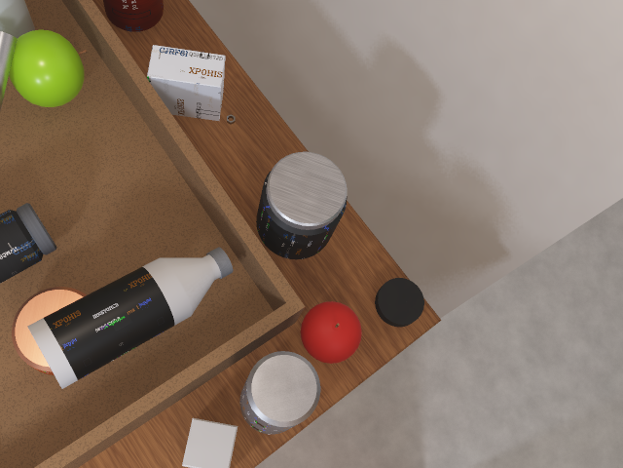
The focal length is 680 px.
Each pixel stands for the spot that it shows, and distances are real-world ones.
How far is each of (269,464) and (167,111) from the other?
812 mm

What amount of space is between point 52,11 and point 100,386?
1.496 ft

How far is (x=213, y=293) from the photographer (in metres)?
0.737

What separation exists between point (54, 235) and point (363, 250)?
0.341 meters

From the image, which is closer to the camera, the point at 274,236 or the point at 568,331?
the point at 274,236

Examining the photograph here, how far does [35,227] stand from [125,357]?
0.159 meters

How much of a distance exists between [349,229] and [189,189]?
190 millimetres

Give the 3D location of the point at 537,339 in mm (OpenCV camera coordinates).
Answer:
(488, 228, 1463)

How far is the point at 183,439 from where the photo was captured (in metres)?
0.686

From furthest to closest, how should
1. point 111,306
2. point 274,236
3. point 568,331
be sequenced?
point 568,331 → point 274,236 → point 111,306

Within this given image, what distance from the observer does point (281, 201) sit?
67.2 cm

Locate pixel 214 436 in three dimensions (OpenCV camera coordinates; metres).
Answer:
(-0.093, 0.193, 0.650)

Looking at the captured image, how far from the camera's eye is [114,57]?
0.747 m

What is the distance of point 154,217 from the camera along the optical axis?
0.756m

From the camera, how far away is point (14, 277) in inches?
28.00

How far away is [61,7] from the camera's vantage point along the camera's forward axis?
827 mm

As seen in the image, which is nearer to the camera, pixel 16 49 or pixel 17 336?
pixel 17 336

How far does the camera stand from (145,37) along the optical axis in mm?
834

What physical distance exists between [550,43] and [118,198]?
1.563ft

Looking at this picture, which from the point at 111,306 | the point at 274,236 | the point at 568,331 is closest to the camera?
the point at 111,306

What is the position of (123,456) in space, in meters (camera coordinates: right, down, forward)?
(-0.187, 0.220, 0.672)

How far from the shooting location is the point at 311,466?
130.6 centimetres
